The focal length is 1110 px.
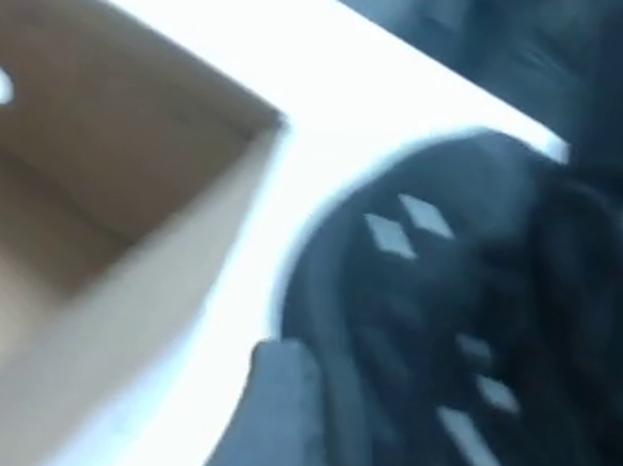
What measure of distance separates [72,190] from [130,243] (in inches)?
1.71

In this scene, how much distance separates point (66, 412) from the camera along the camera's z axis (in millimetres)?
456

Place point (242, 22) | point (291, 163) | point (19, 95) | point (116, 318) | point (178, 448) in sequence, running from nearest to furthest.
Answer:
point (116, 318)
point (178, 448)
point (19, 95)
point (291, 163)
point (242, 22)

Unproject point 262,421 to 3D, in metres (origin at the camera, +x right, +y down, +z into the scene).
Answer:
(-0.004, 0.015, 0.091)

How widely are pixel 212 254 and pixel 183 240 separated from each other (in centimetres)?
6.5

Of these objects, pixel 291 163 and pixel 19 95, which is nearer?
pixel 19 95

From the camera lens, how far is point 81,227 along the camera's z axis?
0.587 m

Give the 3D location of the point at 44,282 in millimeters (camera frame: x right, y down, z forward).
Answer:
(-133, 25, 547)

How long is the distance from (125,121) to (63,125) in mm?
42

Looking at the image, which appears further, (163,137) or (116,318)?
(163,137)

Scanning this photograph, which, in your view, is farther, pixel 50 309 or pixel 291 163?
pixel 291 163

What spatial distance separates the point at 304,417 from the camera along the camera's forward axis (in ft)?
0.301

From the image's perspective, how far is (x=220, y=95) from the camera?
1.697 feet

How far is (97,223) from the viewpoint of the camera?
59.2cm

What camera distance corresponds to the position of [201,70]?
1.690 feet

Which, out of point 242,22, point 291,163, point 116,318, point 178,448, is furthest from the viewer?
point 242,22

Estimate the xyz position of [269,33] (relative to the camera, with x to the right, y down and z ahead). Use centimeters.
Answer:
(-3.1, -14.8, 81.8)

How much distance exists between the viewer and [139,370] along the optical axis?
52.8 centimetres

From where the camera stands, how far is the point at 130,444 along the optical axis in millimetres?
498

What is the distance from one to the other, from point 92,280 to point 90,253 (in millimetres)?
20

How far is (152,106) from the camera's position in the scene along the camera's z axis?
0.537 metres

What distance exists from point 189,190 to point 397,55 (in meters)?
0.354

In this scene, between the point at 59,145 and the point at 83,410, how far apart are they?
0.534ft
